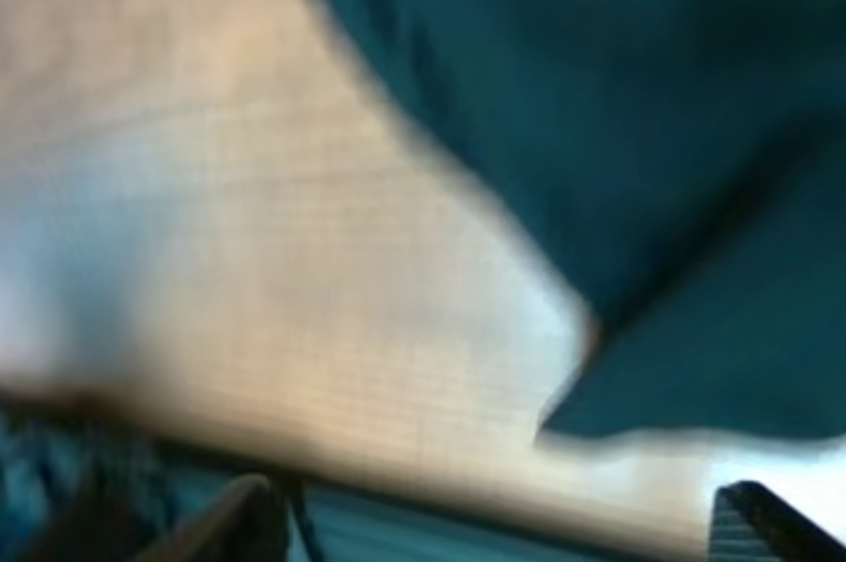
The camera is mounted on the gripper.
1. The gripper should point straight at the dark fabric near (x=839, y=45). How far must it move in each in-plane direction? Answer in metres. Tell me briefly.
It needs 0.083 m to the right and 0.031 m up.
2. Along the tool's pointing axis, how far past the tip is the dark fabric near (x=839, y=45)? Answer in metres. Tell me briefly.
Estimated 0.124 m.
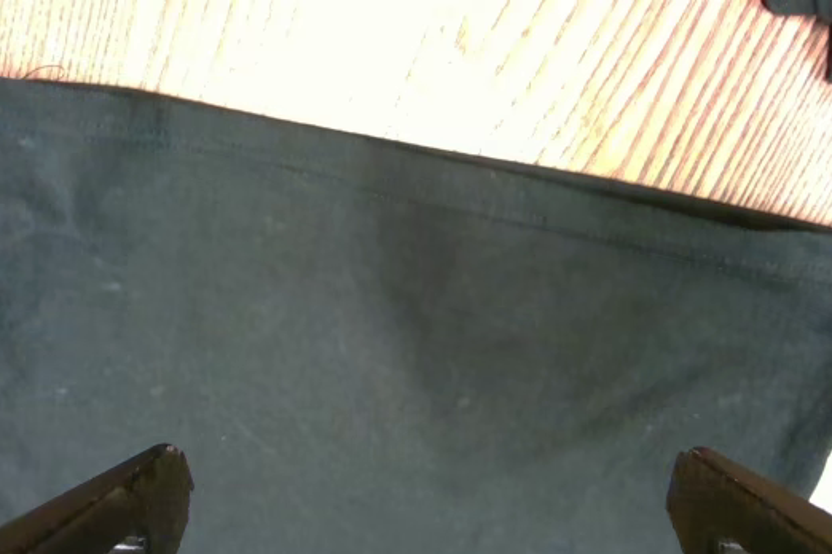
3. Along the tool's pointing axis, how far past the tip is the black cloth near (x=431, y=339)? Answer in metres. Tell me briefly.
Estimated 0.107 m.
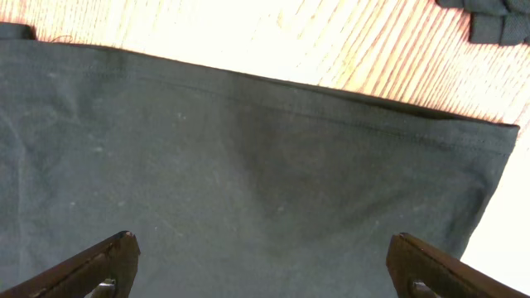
4. Along the tool's pointing axis, how far past the tip is the black cloth near (x=263, y=176)? Answer in metres. Tell me briefly.
Estimated 0.107 m.
